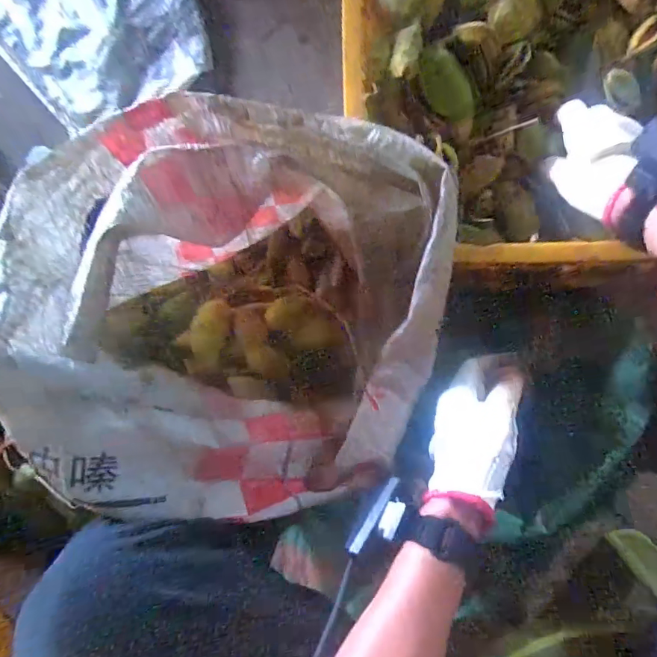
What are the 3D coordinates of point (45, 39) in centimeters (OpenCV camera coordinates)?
(-56.0, -57.2, 98.7)

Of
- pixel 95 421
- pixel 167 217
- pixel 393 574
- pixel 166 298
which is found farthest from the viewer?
pixel 166 298

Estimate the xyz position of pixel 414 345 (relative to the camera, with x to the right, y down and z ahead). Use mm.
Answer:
(72, 15, 373)

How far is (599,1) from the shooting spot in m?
0.485

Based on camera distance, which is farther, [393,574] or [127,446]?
[127,446]

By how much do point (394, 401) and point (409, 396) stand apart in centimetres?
1.3

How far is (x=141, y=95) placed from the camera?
0.905 meters

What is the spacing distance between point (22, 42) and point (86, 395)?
101.6 centimetres

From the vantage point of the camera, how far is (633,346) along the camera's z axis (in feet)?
1.532

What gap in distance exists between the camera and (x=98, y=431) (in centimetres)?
34.8

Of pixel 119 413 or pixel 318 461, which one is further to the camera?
pixel 318 461

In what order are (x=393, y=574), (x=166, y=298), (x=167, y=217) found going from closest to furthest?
(x=393, y=574), (x=167, y=217), (x=166, y=298)

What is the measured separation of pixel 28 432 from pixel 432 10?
544 mm

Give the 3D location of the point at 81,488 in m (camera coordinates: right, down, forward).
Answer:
(-0.181, 0.120, 0.344)

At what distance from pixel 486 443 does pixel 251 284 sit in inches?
17.41

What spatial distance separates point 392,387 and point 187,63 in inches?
32.40

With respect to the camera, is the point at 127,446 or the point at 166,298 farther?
the point at 166,298

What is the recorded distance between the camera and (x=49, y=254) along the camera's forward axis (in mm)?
424

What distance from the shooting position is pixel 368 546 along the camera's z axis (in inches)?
12.71

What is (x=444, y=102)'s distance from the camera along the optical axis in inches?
19.95

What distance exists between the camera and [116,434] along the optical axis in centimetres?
35.3

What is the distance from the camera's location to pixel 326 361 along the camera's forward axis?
1.738ft

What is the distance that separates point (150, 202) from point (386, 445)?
0.903ft
